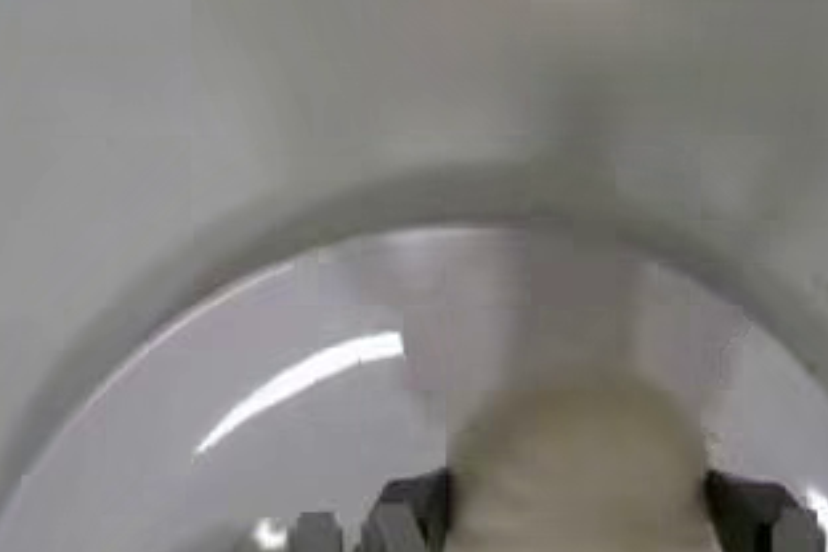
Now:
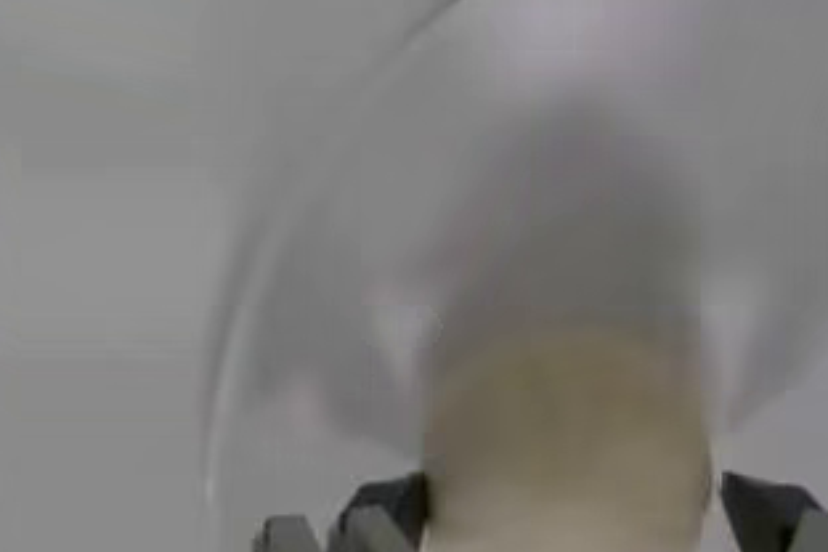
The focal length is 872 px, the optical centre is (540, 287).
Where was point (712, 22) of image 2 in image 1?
[408, 326]
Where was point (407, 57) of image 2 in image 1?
[137, 356]
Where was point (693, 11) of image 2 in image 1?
[391, 318]
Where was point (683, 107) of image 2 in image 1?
[386, 390]
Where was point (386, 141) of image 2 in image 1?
[118, 424]
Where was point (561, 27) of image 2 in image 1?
[274, 331]
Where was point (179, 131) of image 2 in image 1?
out of view
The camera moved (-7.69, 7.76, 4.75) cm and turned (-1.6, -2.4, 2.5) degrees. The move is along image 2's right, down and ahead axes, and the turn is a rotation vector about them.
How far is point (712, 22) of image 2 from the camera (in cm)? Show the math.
Match in image 1: (408, 326)
Lens distortion: small
Without the rotation = (408, 326) rotated by (1.6, 2.4, -2.5) degrees = (447, 306)
Shift in y = 306 − 22 = 284 px
Pixels from centre = 306 − 287 = 19 px
Depth = (focal length × move down − pixels from centre × move ahead) / shift = (872 × 7.76 − 19 × 4.75) / 284 = (6766.72 − 90.25) / 284 = 6676.47 / 284 = 23.5 cm
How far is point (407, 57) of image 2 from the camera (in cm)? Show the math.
Match in image 1: (137, 356)
Lens distortion: small
Without the rotation = (137, 356) rotated by (1.6, 2.4, -2.5) degrees = (184, 347)
Shift in y = 347 − 57 = 290 px
Pixels from centre = 347 − 287 = 60 px
Depth = (focal length × move down − pixels from centre × move ahead) / shift = (872 × 7.76 − 60 × 4.75) / 290 = (6766.72 − 285) / 290 = 6481.72 / 290 = 22.4 cm
